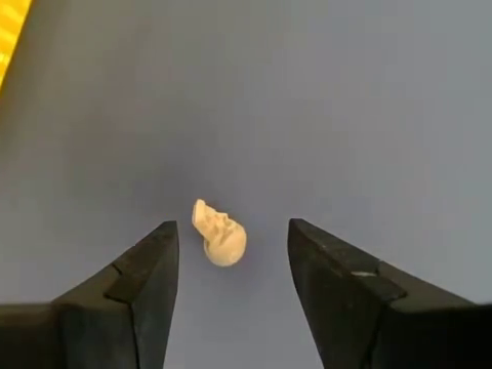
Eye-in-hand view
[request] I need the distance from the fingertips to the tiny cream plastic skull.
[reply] 0.9 cm
